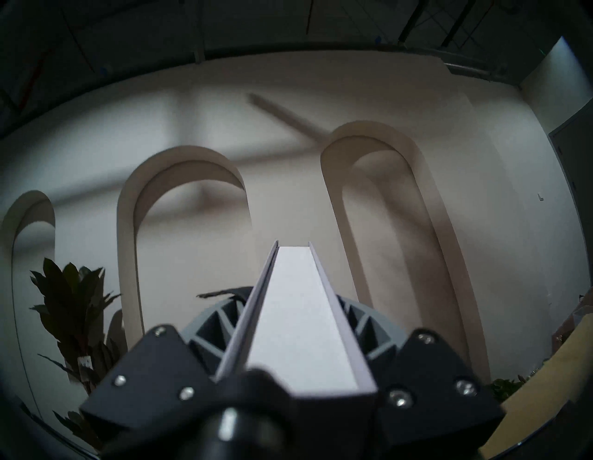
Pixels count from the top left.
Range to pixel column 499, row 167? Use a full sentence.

The distance between the lens and pixel column 499, row 167 is 63.6 inches.

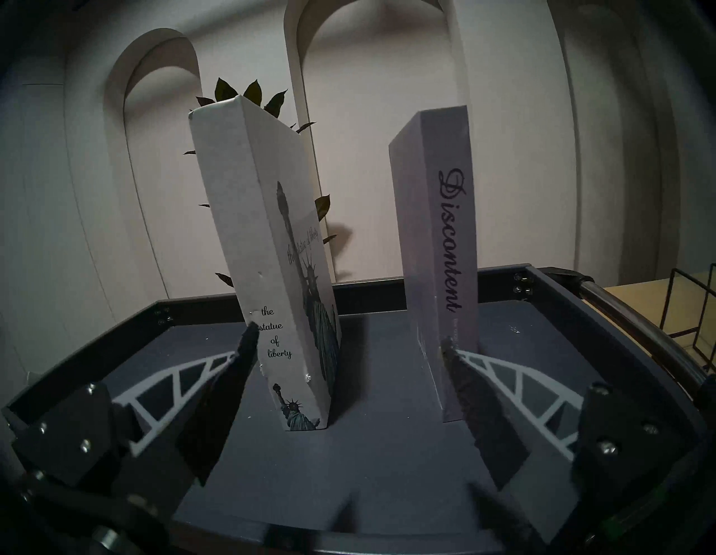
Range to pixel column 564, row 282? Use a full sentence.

The distance between the lens and pixel column 564, row 282 is 13.3 inches.

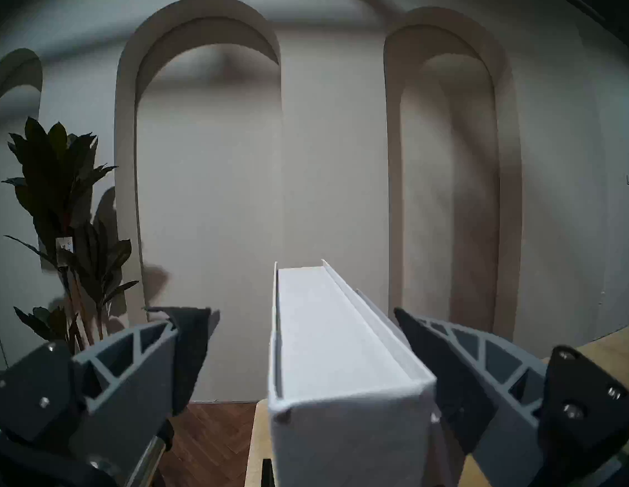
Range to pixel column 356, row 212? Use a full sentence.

The distance between the lens and pixel column 356, row 212 is 50.3 inches.

